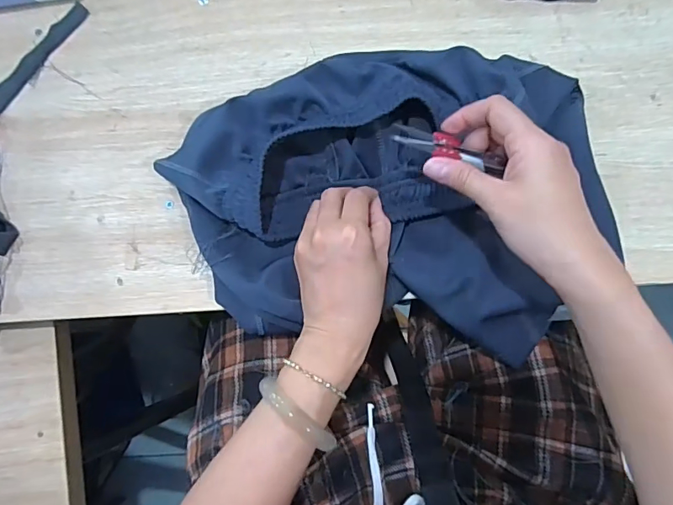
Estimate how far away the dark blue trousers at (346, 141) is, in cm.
40.1
